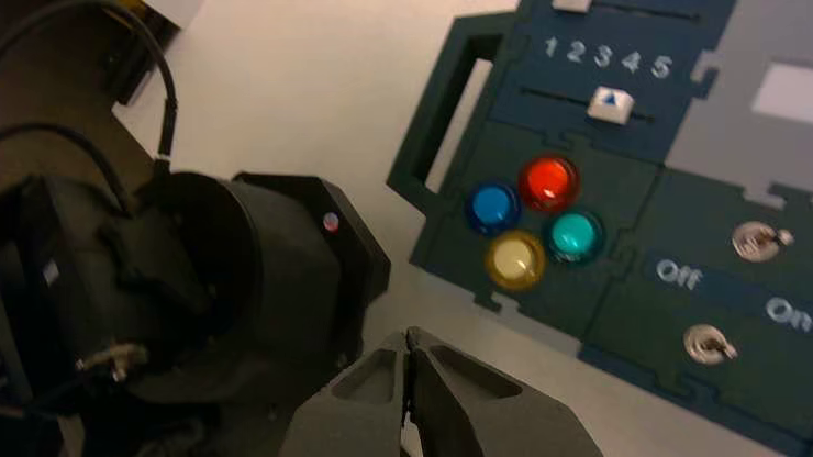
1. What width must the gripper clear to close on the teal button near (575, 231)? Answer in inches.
About 0.9 inches.
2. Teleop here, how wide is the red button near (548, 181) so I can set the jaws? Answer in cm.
About 3.1 centimetres.
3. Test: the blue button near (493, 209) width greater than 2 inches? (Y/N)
N.
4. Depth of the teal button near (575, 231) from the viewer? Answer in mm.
About 245 millimetres.
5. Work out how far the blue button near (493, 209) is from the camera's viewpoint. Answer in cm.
About 26.5 centimetres.
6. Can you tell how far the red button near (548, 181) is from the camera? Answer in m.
About 0.254 metres.
